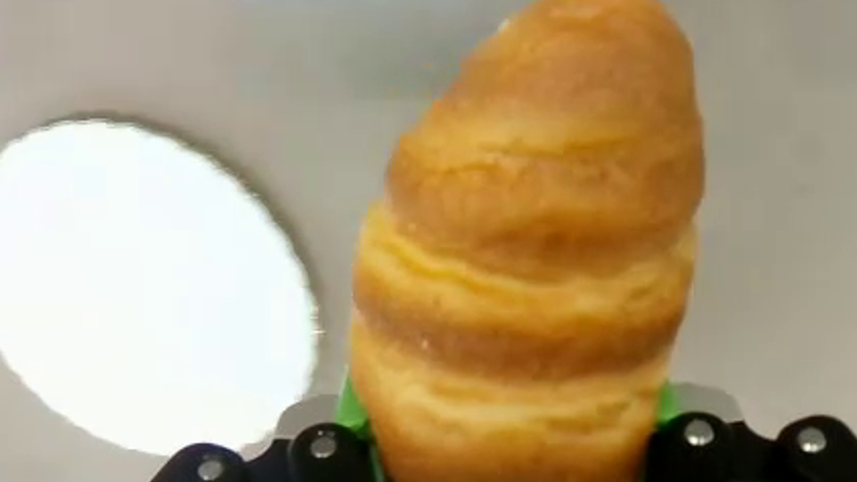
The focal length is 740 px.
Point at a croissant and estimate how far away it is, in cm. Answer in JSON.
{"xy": [525, 256], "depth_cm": 10.3}
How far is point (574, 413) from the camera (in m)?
0.106
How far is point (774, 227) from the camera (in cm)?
36.7
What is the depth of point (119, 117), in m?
0.351
